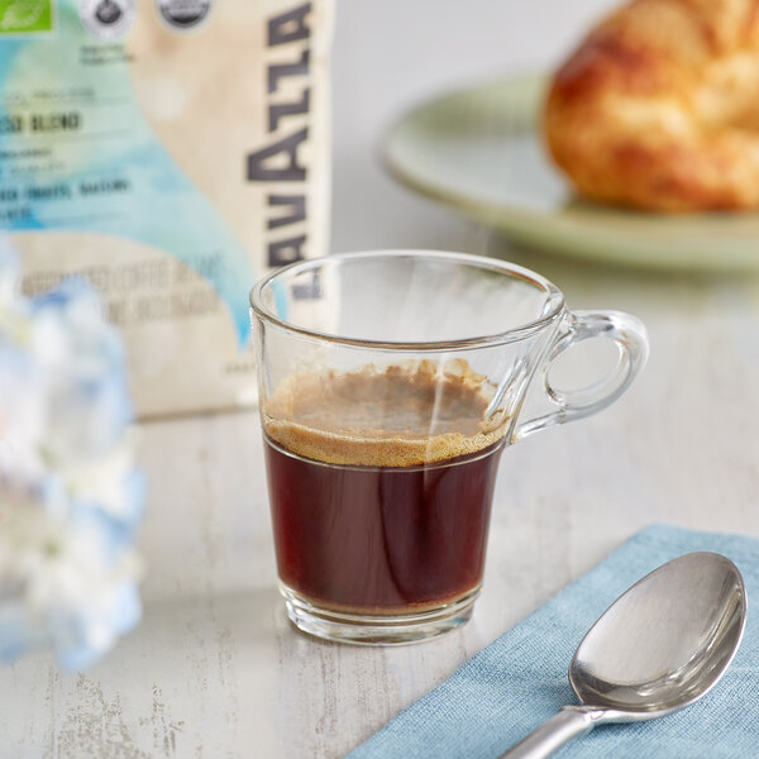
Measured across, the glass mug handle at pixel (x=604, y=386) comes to 0.019 m.
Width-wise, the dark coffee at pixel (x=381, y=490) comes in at 0.049 m.
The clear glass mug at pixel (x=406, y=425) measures 0.052 m across.
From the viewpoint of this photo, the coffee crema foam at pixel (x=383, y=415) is 0.398 m away.
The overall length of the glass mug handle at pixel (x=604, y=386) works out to 0.036 m.
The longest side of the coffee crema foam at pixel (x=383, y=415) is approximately 0.047 m.
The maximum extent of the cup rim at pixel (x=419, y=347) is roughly 0.063 m.
